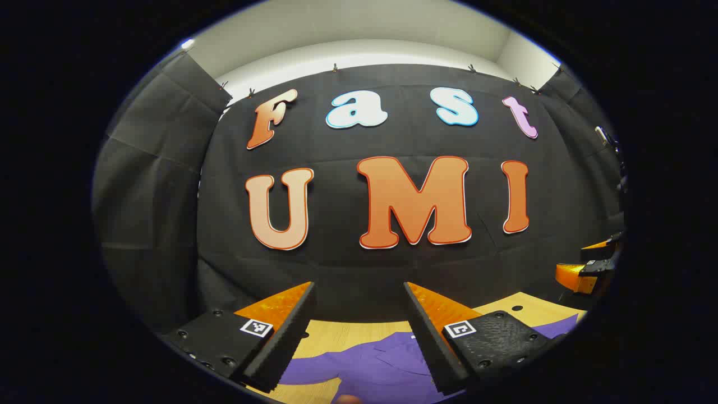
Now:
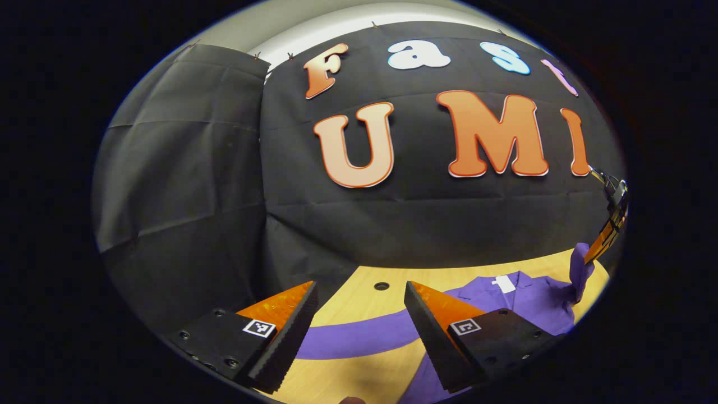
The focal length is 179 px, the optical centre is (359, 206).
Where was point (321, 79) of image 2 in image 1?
[263, 130]
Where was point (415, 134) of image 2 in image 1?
[330, 203]
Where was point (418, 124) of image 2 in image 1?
[335, 193]
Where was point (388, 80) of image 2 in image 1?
[319, 141]
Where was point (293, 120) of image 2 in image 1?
[231, 169]
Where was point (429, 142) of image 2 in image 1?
[343, 212]
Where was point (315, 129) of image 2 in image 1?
[246, 185]
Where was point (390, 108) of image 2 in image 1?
[311, 175]
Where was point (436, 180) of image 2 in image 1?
[348, 249]
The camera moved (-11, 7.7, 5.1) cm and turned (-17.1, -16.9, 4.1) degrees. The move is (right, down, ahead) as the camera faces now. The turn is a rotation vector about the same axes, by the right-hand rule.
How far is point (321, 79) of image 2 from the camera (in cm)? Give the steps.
Same point in image 1: (263, 130)
Lens distortion: too large to triangulate
Depth by eye ≈ 59.1 cm
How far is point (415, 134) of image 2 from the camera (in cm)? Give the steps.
Same point in image 1: (330, 203)
Lens distortion: too large to triangulate
Depth by eye ≈ 51.5 cm
